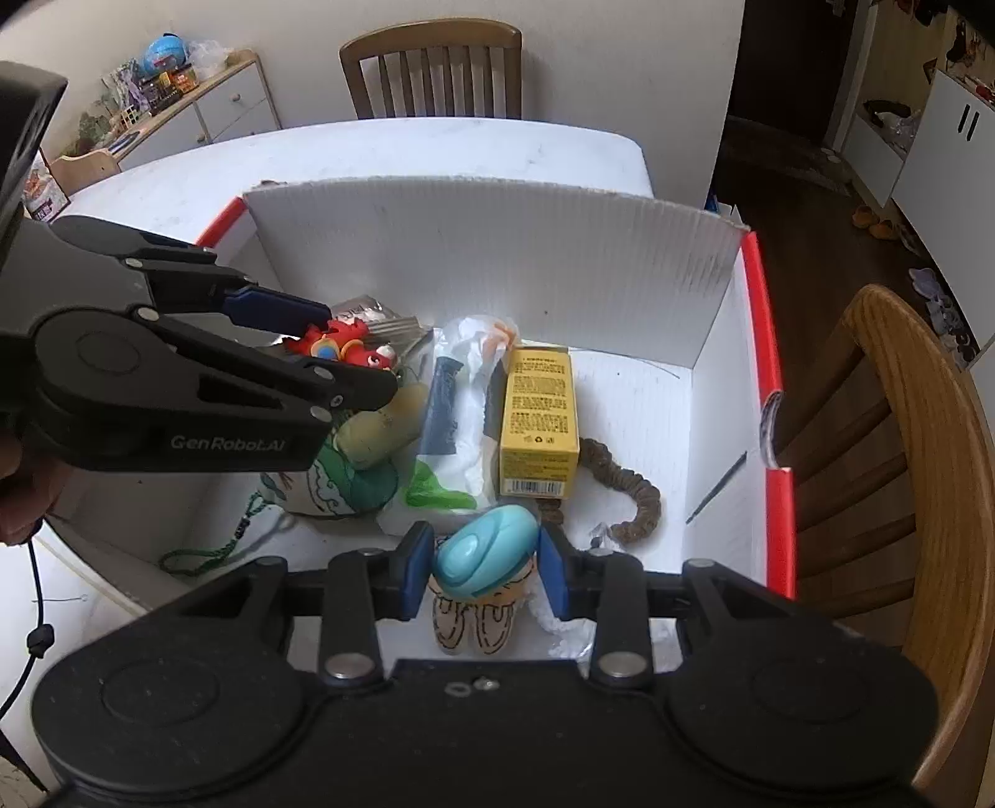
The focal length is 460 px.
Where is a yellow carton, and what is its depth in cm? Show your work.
Position in the image: (540, 444)
Edge pixels: (503, 421), (577, 423)
Apparent size = √((577 - 503)² + (423 - 421)²) = 74 px
Physical size ≈ 3.1 cm
Depth = focal length · physical size / apparent size = 460 · 3.1 / 74 = 19.3 cm
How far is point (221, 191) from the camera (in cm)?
44.9
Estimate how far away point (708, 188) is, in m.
1.095
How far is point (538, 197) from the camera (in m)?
0.197
